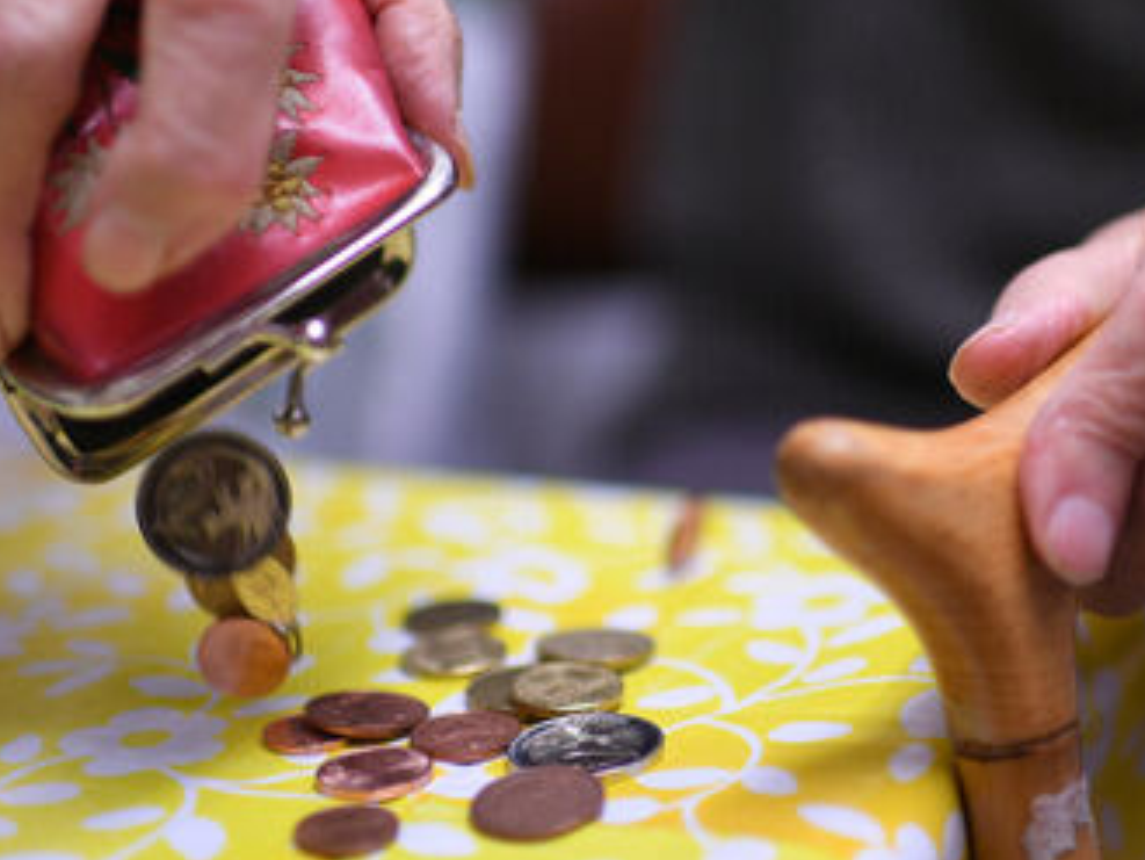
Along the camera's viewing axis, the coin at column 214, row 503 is thirty-four centimetres out.
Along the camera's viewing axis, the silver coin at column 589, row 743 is thirty centimetres out.
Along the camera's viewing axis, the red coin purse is thirty centimetres out.
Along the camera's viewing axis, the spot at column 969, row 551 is twenty-eight centimetres out.
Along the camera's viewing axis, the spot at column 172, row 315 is thirty centimetres out.
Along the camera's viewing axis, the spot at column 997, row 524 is twenty-eight centimetres out.
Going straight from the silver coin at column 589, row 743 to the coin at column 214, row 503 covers eight centimetres.
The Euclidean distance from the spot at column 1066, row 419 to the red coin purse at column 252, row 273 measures eleven centimetres.
